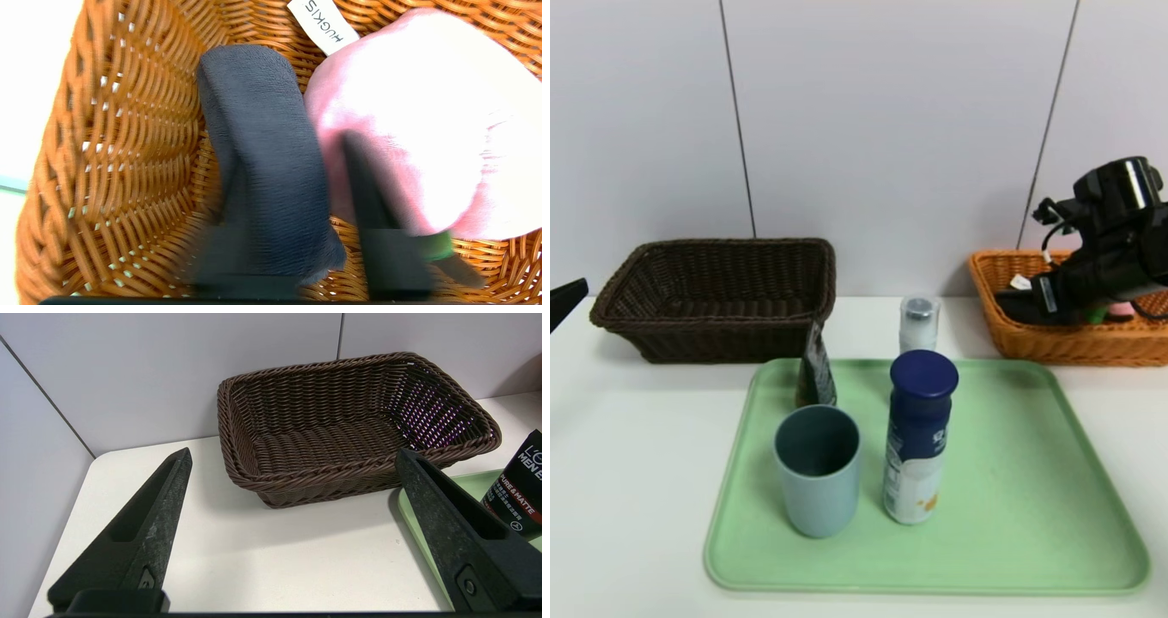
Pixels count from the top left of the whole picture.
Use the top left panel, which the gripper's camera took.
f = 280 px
For the log: distance between the grey cloth near (262, 147) and the orange basket near (105, 127)? No need to be exact.
63 millimetres
Judge whether the peach near (424, 127) lies more than 60 millimetres away from the camera. Answer yes or no.
yes
Less than 200 millimetres from the camera: is that where the grey cloth near (262, 147) is? Answer yes or no.
yes
Taking 200 millimetres as the threshold, is the orange basket near (105, 127) beyond it from the camera? Answer yes or no.
no
How far from the camera would you say point (527, 291) is? No need to be exact.
171 millimetres
Tell me: point (182, 45) or point (94, 48), which is nearer the camera?
point (94, 48)
Give me the range from the camera to point (509, 141). No need to be exact.
111 millimetres
What is the distance between the camera and point (345, 146)? No need to be exact.
117 millimetres
